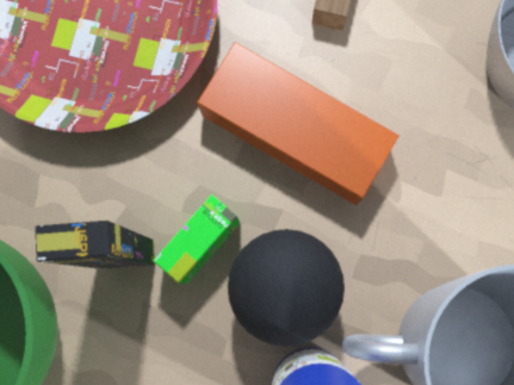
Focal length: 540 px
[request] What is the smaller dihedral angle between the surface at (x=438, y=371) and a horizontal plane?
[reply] approximately 0 deg
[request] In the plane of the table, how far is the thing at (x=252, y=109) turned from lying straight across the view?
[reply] approximately 31 deg
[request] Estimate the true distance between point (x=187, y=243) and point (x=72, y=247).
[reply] approximately 0.078 m
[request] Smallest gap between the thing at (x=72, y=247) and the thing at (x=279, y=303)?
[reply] approximately 0.050 m
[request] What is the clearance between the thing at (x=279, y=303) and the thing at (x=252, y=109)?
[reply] approximately 0.035 m
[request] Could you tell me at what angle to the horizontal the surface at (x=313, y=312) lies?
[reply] approximately 36 deg
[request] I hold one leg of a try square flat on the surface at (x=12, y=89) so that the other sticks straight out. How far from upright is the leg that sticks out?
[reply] approximately 35 deg
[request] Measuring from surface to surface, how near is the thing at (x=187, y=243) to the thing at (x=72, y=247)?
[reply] approximately 0.005 m
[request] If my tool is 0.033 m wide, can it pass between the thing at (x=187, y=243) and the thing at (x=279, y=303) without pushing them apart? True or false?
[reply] false
